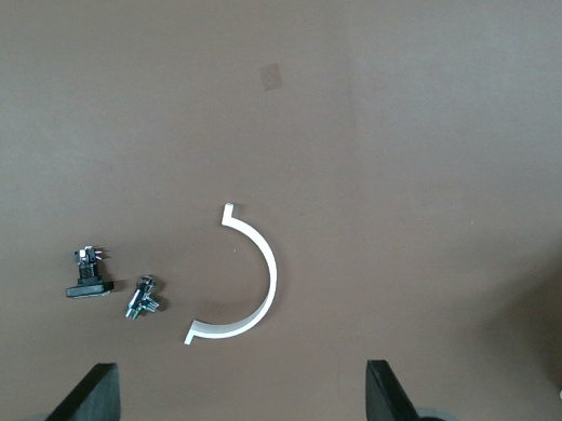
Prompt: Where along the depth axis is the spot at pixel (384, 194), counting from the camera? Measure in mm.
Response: Approximately 536 millimetres.

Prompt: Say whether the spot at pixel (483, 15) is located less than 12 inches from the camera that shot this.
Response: Nope.

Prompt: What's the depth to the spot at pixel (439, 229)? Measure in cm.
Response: Approximately 54.2 centimetres.

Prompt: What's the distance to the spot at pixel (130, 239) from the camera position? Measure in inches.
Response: Approximately 21.7 inches.

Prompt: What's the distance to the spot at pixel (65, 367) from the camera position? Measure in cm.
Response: Approximately 58.3 centimetres.

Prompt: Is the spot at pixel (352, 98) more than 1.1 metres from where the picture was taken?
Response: Nope.

